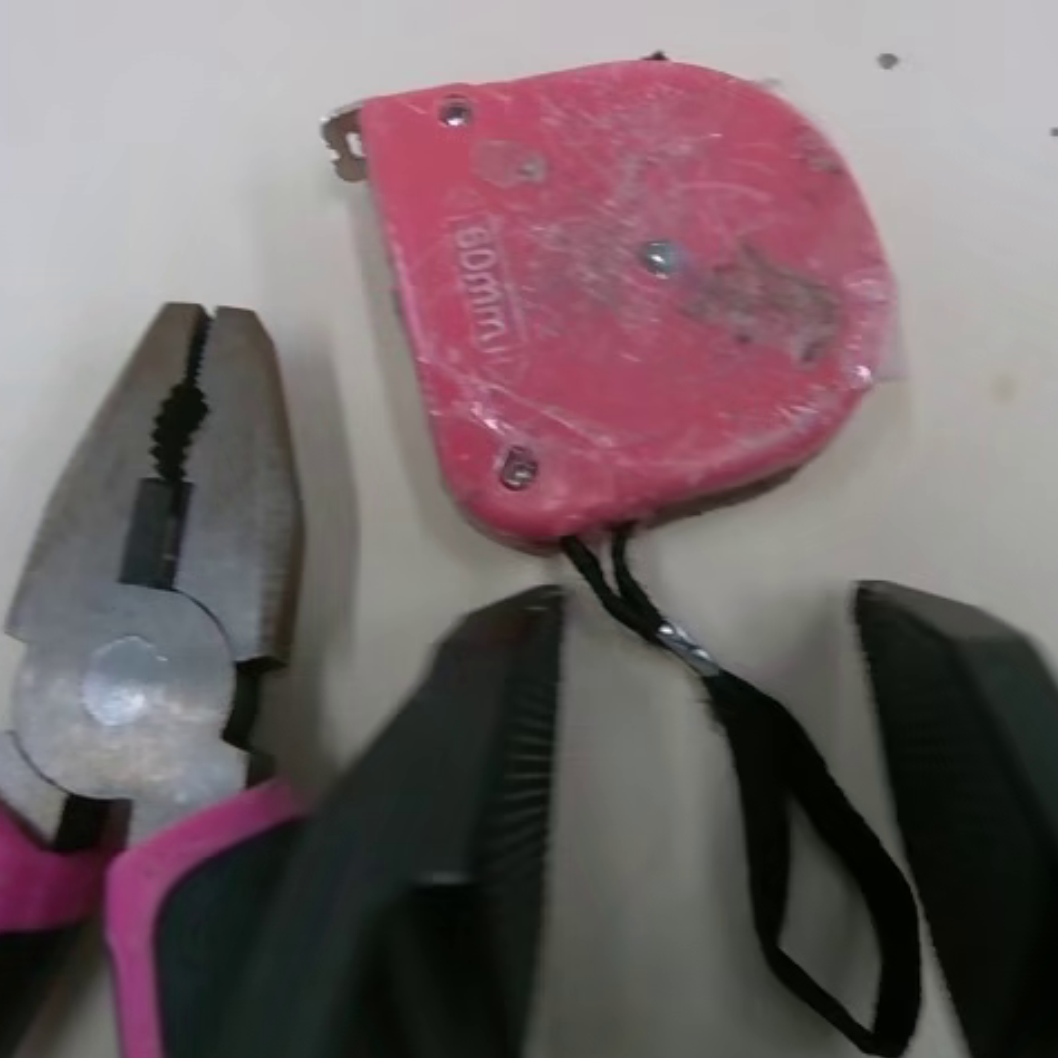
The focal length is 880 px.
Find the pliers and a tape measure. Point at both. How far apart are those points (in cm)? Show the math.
Pliers: pixel (146, 581), depth ≈ 8.9 cm
Tape measure: pixel (628, 293), depth ≈ 10.8 cm
Difference in the image plane ≈ 6.0 cm
Depth difference = 10.8 - 8.9 = 1.9 cm
Distance = sqrt(difference in the image plane^2 + depth difference^2) = sqrt(6.0^2 + 1.9^2) = 6.3 cm
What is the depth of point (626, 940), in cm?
9.4
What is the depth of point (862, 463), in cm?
11.6
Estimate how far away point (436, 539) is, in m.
0.110
